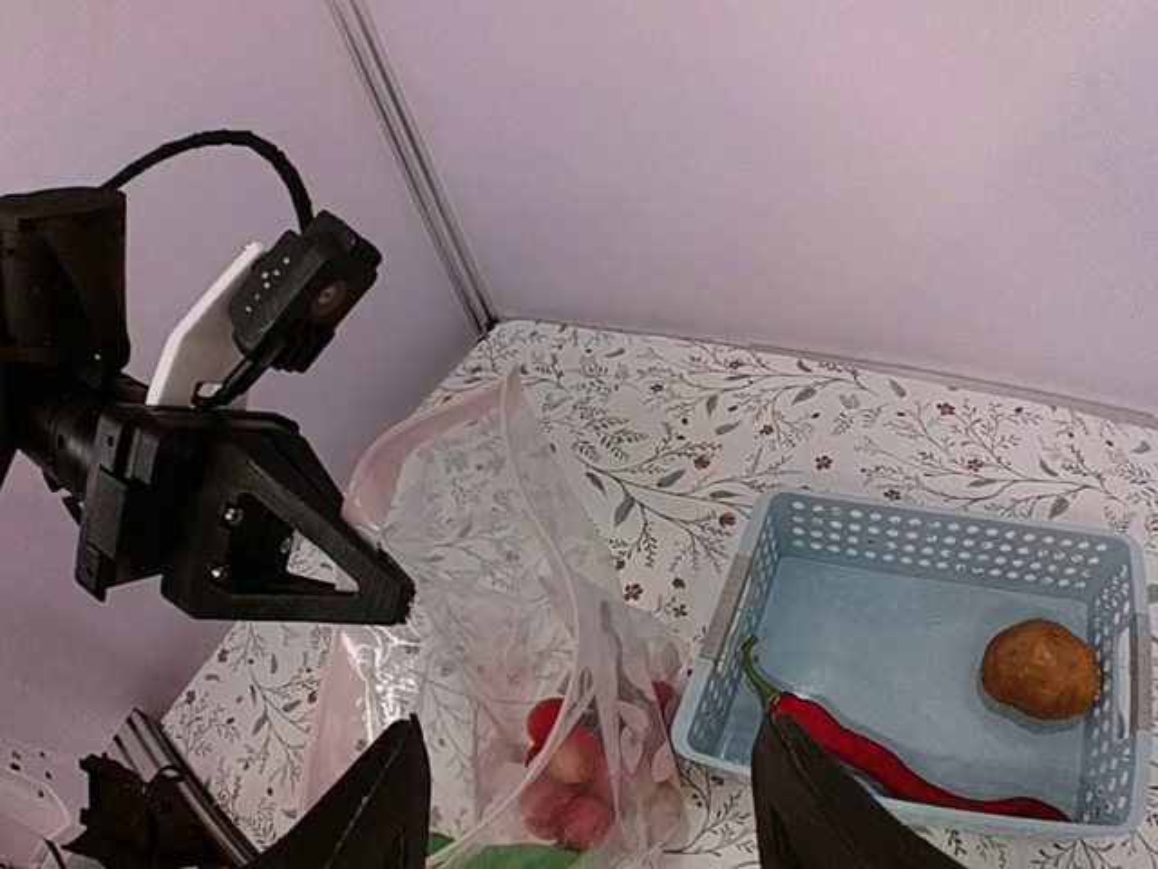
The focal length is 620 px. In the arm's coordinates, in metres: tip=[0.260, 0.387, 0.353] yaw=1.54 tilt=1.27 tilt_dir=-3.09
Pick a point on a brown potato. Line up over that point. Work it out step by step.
Brown potato: at (1039, 670)
Going straight down, the gripper lands: below the image
Error right in the image ≈ 0.222 m
Error up in the image ≈ 0.081 m
Image right, in the arm's axes = (cos(yaw), sin(yaw)) = (cos(1.54), sin(1.54)) = (0.031, 1.000)
Image up, in the arm's axes = (-sin(yaw), cos(yaw)) = (-1.000, 0.031)
Move = error right × image right + error up × image up = 0.222 × (0.031, 1.000) + 0.081 × (-1.000, 0.031) = (-0.074, 0.225) m
Goal = tip + move = (0.260, 0.387) + (-0.074, 0.225) = (0.186, 0.612) m
Length of the move = √((-0.074)² + 0.225²) = 0.237 m
Lined up before the move (within 0.02 m)? 0.237 ≥ 0.02, so no
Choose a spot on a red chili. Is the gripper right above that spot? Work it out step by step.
Red chili: at (865, 755)
Going straight down, the gripper lands: below the image
Error right in the image ≈ 0.095 m
Error up in the image ≈ 0.067 m
Image right, in the arm's axes = (cos(yaw), sin(yaw)) = (cos(1.54), sin(1.54)) = (0.031, 1.000)
Image up, in the arm's axes = (-sin(yaw), cos(yaw)) = (-1.000, 0.031)
Move = error right × image right + error up × image up = 0.095 × (0.031, 1.000) + 0.067 × (-1.000, 0.031) = (-0.064, 0.097) m
Goal = tip + move = (0.260, 0.387) + (-0.064, 0.097) = (0.196, 0.484) m
Length of the move = √((-0.064)² + 0.097²) = 0.116 m
Lined up (within 0.02 m)? 0.116 ≥ 0.02, so no
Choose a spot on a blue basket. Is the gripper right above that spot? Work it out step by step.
Blue basket: at (874, 605)
Going straight down, the gripper lands: below the image
Error right in the image ≈ 0.134 m
Error up in the image ≈ 0.186 m
Image right, in the arm's axes = (cos(yaw), sin(yaw)) = (cos(1.54), sin(1.54)) = (0.031, 1.000)
Image up, in the arm's axes = (-sin(yaw), cos(yaw)) = (-1.000, 0.031)
Move = error right × image right + error up × image up = 0.134 × (0.031, 1.000) + 0.186 × (-1.000, 0.031) = (-0.182, 0.140) m
Goal = tip + move = (0.260, 0.387) + (-0.182, 0.140) = (0.078, 0.527) m
Length of the move = √((-0.182)² + 0.140²) = 0.230 m
Lined up (within 0.02 m)? 0.230 ≥ 0.02, so no
